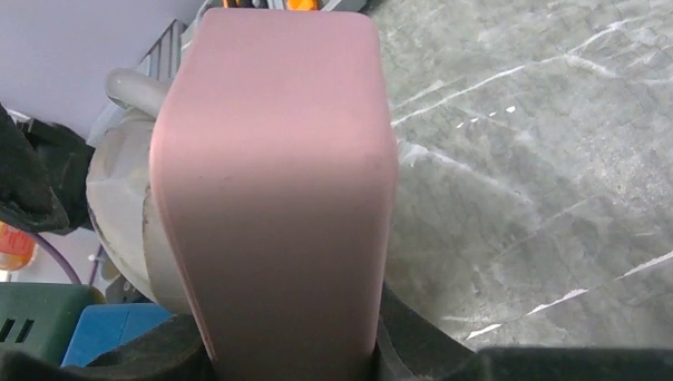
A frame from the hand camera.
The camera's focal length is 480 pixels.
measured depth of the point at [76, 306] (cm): 14.9
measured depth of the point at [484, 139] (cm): 26.0
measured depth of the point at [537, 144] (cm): 23.8
